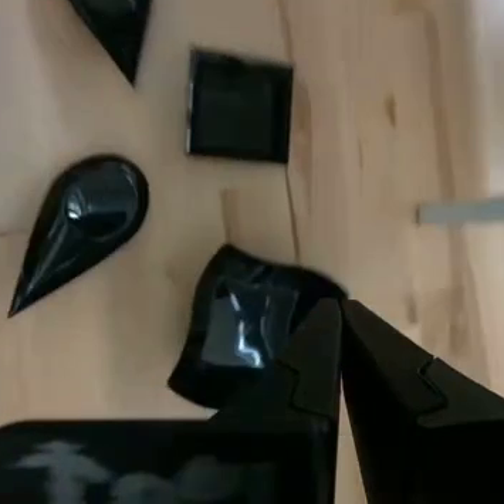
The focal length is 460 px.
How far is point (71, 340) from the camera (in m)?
0.26
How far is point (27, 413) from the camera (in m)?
0.25
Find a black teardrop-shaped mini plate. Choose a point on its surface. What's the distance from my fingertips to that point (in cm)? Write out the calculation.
Where the fingertips would meet: at (352, 327), depth ~ 10.9 cm
Black teardrop-shaped mini plate: at (98, 198), depth ~ 25.2 cm
Forward = object depth - fingertip depth = 25.2 - 10.9 = 14.3 cm
Right of the fingertips ~ -12.5 cm
Down from the fingertips ~ -4.6 cm
Total distance = sqrt(forward**2 + right**2 + down**2) = sqrt(14.3**2 + (-12.5)**2 + (-4.6)**2) = 19.5 cm
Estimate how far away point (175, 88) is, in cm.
27.5
